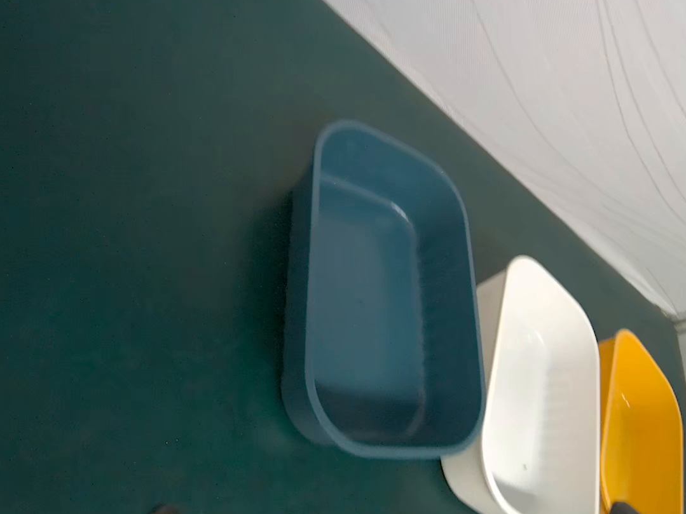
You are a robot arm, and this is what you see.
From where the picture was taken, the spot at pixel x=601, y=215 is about 658 millimetres away.
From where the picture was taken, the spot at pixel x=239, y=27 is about 422 millimetres away.
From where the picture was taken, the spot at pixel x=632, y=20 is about 444 millimetres away.
